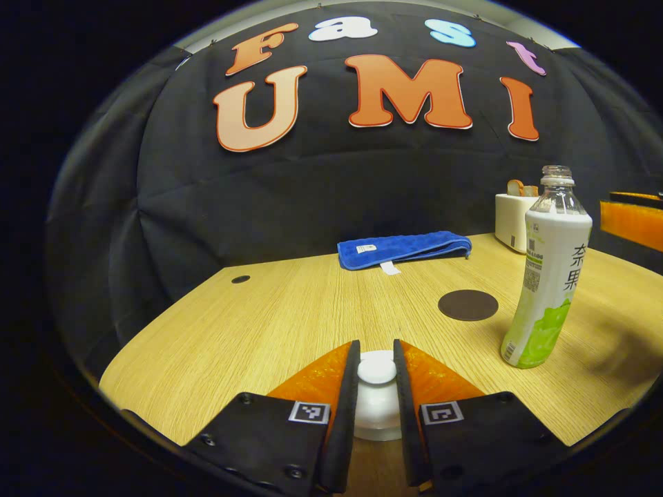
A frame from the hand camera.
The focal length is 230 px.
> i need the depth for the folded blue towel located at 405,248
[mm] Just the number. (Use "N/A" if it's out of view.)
547
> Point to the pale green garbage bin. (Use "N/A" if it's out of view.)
N/A
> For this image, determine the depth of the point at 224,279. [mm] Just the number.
587
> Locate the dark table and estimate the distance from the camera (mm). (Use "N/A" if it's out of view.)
N/A
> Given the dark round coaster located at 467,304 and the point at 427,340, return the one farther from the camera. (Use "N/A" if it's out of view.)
dark round coaster located at 467,304
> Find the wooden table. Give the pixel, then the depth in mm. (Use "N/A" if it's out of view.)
263,324, 339 millimeters
